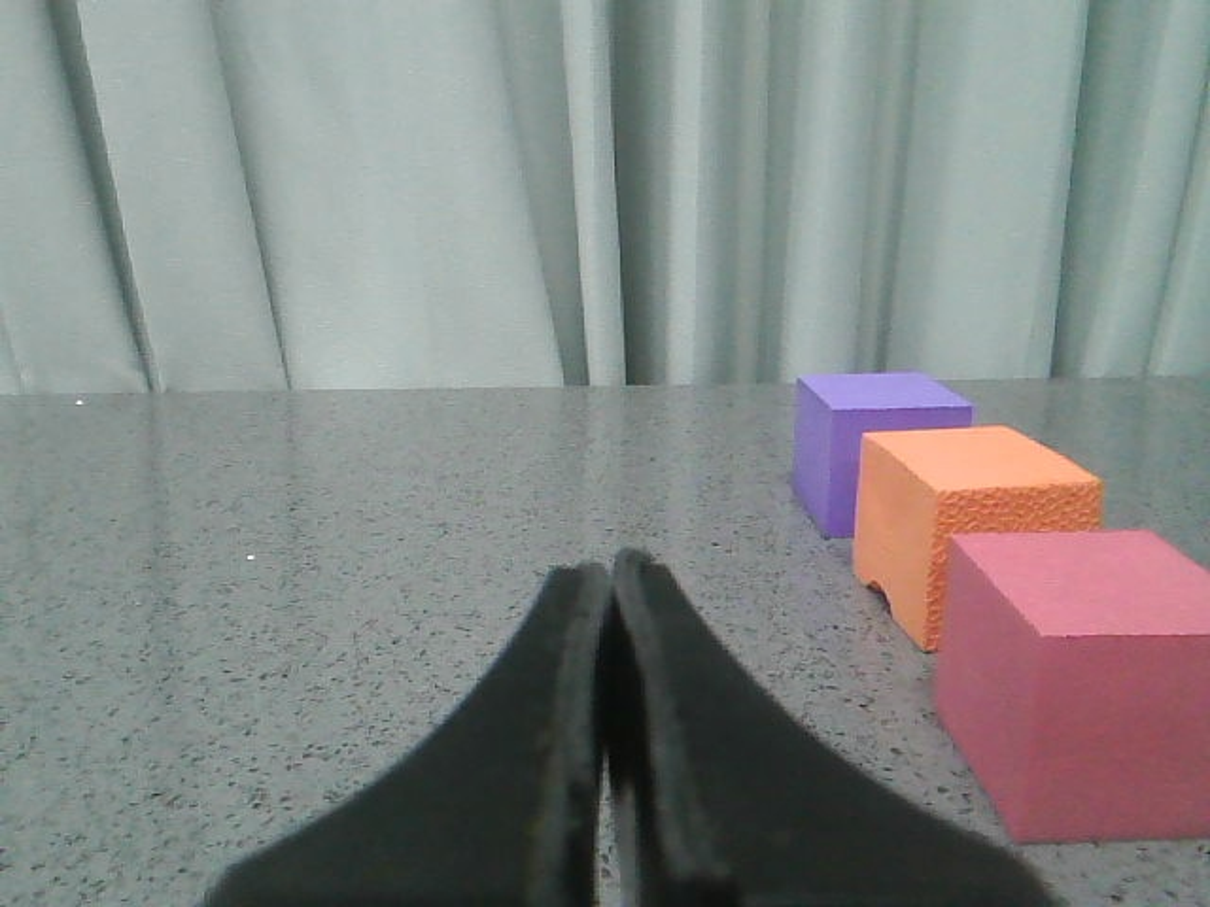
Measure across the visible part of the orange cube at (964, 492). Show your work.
Physical size: about 8.3 cm
Opposite edges: (857, 573), (1034, 440)
Size in pixels = sqrt((1034 - 857)^2 + (573 - 440)^2) = 221 px
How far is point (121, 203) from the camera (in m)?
0.613
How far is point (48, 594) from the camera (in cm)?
37.3
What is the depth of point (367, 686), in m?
0.305
